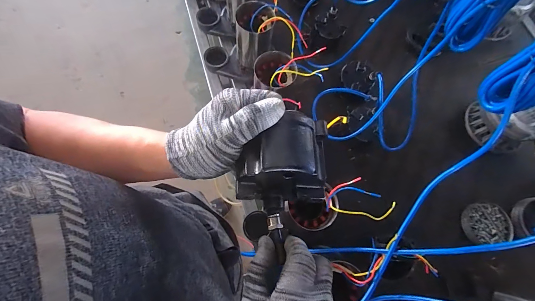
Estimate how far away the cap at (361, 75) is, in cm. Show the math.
Endpoints: (340, 78), (377, 78)
Real size: about 9.7 cm
Size in pixels = 377 - 340 = 37 px
Focal length: about 270 px
Depth = focal length * real size / size in pixels = 270 * 9.7 / 37 = 70.8 cm
